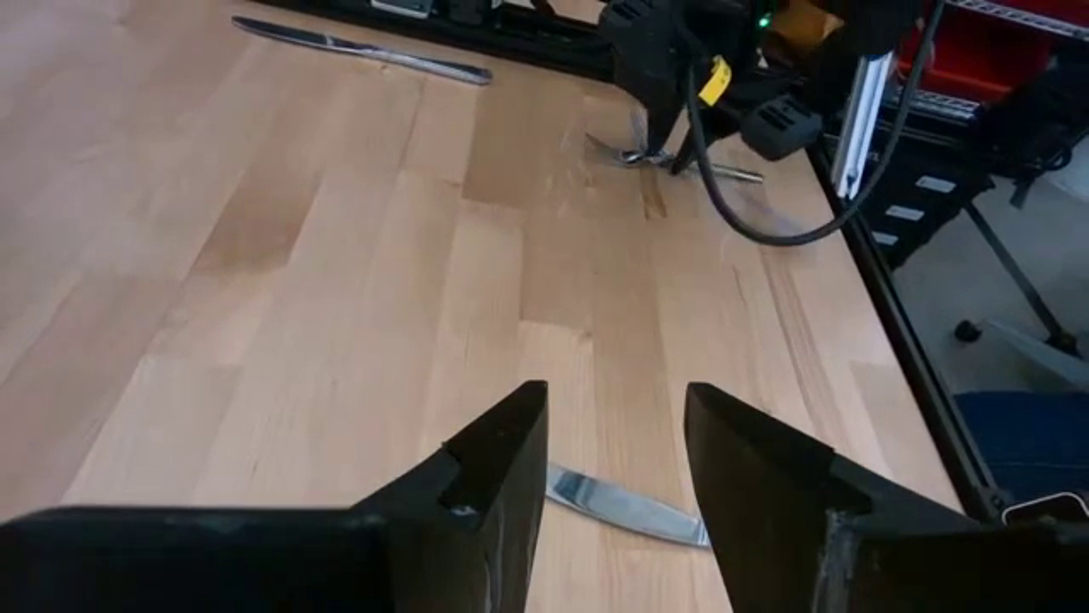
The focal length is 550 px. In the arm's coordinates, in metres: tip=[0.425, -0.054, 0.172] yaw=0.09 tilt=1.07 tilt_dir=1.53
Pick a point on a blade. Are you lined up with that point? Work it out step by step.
Blade: pixel (627, 506)
Spot straight below the gripper: (485, 612)
Offset right in the image ≈ 0.068 m
Offset up in the image ≈ 0.051 m
Image right, in the arm's axes = (cos(yaw), sin(yaw)) = (cos(0.09), sin(0.09)) = (0.996, 0.090)
Image up, in the arm's axes = (-sin(yaw), cos(yaw)) = (-0.090, 0.996)
Move = offset right × image right + offset up × image up = 0.068 × (0.996, 0.090) + 0.051 × (-0.090, 0.996) = (0.063, 0.057) m
Target = tip + move = (0.425, -0.054) + (0.063, 0.057) = (0.488, 0.003) m
Distance to move = √(0.063² + 0.057²) = 0.085 m
Lined up (within 0.02 m)? 0.085 ≥ 0.02, so no
